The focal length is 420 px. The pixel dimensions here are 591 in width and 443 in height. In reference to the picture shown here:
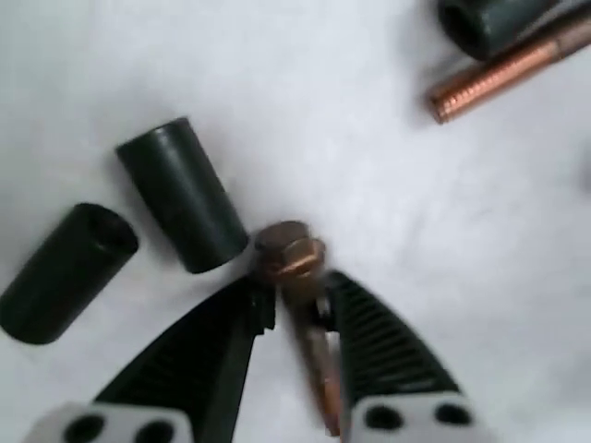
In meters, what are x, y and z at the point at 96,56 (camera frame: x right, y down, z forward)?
(-0.047, -0.039, 0.099)

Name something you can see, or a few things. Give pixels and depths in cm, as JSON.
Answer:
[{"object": "copper bolt", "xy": [288, 253], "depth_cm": 11.3}]

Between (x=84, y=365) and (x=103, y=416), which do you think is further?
(x=84, y=365)

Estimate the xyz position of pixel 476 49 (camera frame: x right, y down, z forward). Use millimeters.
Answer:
(43, -41, 100)

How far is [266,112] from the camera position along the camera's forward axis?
108mm

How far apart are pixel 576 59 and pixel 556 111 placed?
14mm

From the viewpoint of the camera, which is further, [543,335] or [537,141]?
[543,335]

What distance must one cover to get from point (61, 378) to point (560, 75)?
0.17 metres

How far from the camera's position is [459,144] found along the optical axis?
11.5 centimetres

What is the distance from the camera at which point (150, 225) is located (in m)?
0.12

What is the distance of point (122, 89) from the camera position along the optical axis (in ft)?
0.34

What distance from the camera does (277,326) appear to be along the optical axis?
140 mm

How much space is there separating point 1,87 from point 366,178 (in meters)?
0.09

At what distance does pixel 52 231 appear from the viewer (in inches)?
4.46

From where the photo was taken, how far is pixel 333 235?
124 millimetres

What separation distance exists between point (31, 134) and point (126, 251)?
37 millimetres

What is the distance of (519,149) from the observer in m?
0.12

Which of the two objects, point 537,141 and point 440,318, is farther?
point 440,318
